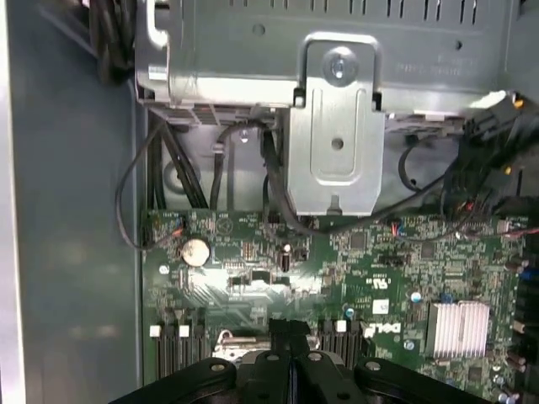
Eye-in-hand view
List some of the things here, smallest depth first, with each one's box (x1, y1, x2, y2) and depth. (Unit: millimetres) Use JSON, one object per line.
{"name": "silver metal bracket", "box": [286, 32, 385, 215], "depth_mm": 166}
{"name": "black cable", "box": [263, 130, 444, 237], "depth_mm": 176}
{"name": "black cable", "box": [115, 124, 181, 252], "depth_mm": 201}
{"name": "black cable", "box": [398, 135, 454, 192], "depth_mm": 246}
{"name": "black cable", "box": [146, 136, 157, 210], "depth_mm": 254}
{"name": "black memory slot", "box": [169, 336, 180, 373], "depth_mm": 254}
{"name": "black cable", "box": [162, 125, 208, 209], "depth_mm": 254}
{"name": "black memory slot", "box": [163, 336, 172, 377], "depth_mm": 254}
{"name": "green circuit board", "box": [142, 210, 526, 400], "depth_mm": 255}
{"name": "black cable", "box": [152, 134, 167, 210], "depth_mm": 255}
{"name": "black memory slot", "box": [154, 338, 163, 380], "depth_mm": 255}
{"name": "black memory slot", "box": [195, 338, 205, 361], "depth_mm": 257}
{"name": "black cable", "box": [210, 120, 267, 210], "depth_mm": 258}
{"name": "black cable", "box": [262, 175, 270, 223], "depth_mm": 260}
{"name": "black memory slot", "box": [334, 333, 344, 358], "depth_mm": 266}
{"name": "black cable", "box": [396, 211, 475, 243], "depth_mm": 266}
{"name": "silver heat sink", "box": [425, 301, 489, 359], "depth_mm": 268}

